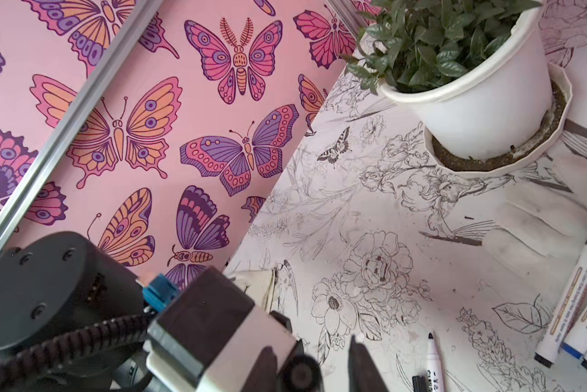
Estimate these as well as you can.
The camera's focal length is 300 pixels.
How far must I translate sideways so my jaws align with the glove at column 545, row 223 in millimetres? Roughly is fine. Answer: 229 to the right
How far forward until the jaws are level with the glove at column 545, row 223 in millimetres? Roughly is fine. Answer: 194
